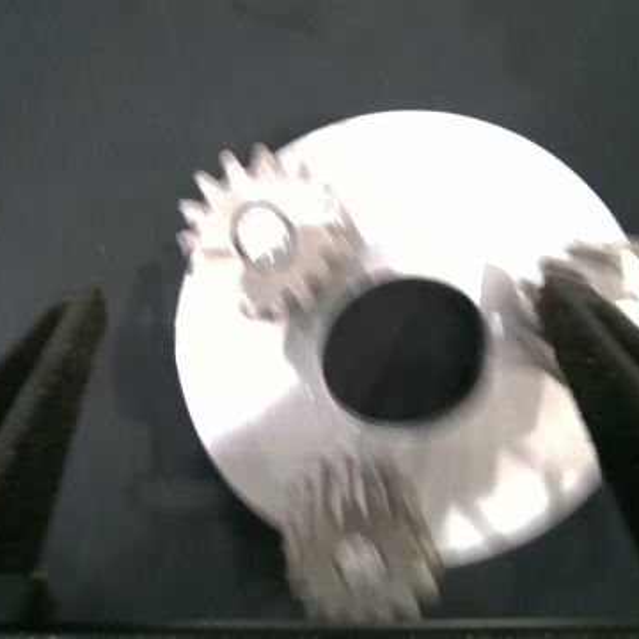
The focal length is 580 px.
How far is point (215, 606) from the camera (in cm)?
20.4
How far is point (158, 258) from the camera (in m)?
0.180
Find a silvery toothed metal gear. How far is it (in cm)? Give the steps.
Position in the image: (270, 229)
Endpoints: (230, 269), (310, 174)
Apparent span = √((310 − 230)² + (269 − 174)²) = 124 px
Physical span ≈ 3.4 cm
Distance = focal length × physical span / apparent span = 580 × 3.4 / 124 = 15.9 cm
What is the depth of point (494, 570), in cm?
19.0
